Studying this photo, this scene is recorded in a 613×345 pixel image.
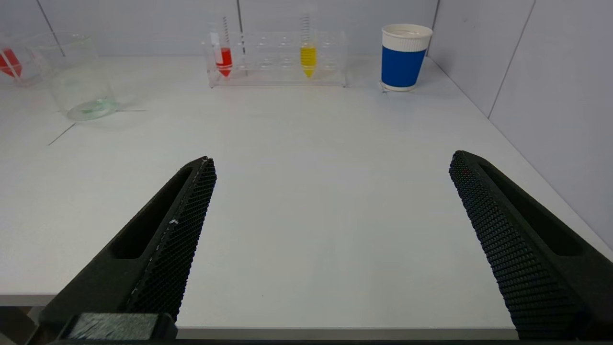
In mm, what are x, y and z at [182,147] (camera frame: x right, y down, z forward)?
(-157, -36, 388)

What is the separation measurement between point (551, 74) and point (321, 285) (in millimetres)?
324

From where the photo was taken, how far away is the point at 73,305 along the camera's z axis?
6.3cm

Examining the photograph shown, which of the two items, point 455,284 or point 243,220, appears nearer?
point 455,284

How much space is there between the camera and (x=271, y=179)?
13.35 inches

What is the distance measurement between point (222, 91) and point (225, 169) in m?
0.22

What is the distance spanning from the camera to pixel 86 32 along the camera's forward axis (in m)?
0.66

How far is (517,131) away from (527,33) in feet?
0.37

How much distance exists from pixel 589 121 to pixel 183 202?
13.87 inches

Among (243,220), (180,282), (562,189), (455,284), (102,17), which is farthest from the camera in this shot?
(102,17)

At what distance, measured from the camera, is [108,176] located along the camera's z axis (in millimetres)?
345

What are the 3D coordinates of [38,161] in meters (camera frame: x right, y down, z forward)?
(-0.321, -0.018, 0.367)

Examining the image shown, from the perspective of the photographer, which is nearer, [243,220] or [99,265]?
[99,265]

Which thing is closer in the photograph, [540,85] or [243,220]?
[243,220]

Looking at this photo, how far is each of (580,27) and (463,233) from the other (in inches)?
8.78

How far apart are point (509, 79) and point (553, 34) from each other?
0.08 m

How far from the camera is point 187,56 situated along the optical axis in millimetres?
669

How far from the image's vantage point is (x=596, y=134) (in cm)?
27.4

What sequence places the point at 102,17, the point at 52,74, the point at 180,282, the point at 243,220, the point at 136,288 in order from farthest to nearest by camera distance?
the point at 102,17
the point at 52,74
the point at 243,220
the point at 180,282
the point at 136,288

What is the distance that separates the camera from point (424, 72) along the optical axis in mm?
593

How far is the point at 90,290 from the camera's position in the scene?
0.07 metres

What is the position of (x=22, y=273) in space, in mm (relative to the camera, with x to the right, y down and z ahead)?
(-227, 77, 245)

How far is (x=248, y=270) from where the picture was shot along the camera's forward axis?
24.7cm
